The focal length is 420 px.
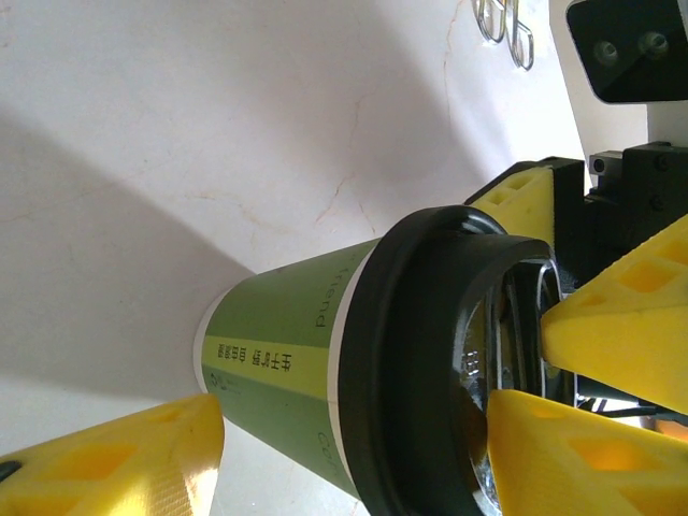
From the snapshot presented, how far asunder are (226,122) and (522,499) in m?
0.178

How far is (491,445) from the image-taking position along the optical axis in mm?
89

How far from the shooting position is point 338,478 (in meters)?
0.098

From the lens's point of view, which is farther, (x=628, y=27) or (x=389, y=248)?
(x=628, y=27)

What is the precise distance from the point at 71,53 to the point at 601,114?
2.077 ft

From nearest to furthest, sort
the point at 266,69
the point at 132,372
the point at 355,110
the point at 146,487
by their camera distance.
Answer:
the point at 146,487
the point at 132,372
the point at 266,69
the point at 355,110

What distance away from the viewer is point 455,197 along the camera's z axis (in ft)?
1.059

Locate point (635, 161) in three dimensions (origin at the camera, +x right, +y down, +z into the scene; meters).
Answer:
(0.113, -0.037, 0.162)

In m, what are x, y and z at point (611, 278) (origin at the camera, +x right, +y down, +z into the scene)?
(0.073, 0.006, 0.115)

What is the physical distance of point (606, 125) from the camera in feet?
1.898

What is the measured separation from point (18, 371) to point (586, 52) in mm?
223

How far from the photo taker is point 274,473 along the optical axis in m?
0.191

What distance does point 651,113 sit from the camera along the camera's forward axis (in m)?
0.164

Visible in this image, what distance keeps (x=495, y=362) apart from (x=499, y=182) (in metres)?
0.121

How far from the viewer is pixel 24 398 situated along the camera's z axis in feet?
0.431

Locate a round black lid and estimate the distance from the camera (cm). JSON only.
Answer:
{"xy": [430, 366], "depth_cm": 8.0}

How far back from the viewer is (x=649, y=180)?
0.521ft

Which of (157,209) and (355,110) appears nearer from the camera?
(157,209)
